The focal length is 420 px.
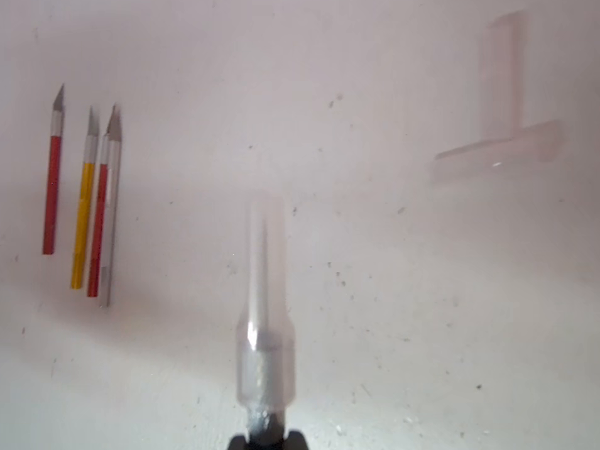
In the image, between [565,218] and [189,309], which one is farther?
[189,309]

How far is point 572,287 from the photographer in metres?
0.17

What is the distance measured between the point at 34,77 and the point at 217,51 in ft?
0.75

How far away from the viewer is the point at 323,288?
22.0 centimetres

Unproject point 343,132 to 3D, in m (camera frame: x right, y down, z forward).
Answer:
(0.021, -0.044, 0.219)

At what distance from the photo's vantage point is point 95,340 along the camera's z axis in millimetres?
313

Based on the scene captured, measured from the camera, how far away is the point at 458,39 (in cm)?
19.3

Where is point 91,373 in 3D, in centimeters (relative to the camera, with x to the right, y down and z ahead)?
(-16.0, 10.5, 31.4)

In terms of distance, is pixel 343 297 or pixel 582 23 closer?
pixel 582 23

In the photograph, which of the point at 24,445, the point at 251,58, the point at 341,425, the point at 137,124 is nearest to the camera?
the point at 341,425

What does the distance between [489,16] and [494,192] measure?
72 mm

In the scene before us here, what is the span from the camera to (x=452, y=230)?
0.19m

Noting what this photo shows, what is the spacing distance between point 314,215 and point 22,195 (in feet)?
1.02

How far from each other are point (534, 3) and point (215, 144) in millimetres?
176

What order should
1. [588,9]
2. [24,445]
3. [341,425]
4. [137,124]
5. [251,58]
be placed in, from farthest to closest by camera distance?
[24,445], [137,124], [251,58], [341,425], [588,9]

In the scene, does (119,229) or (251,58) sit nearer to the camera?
(251,58)

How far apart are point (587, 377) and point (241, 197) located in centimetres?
17.9

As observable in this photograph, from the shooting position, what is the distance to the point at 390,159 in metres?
0.21

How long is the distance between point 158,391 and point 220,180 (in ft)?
0.45

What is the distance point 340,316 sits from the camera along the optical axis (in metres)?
0.21

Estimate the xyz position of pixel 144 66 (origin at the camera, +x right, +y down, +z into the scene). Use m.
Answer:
(-0.116, -0.109, 0.302)

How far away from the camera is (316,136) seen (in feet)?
0.74

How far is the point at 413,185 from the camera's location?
0.656 feet
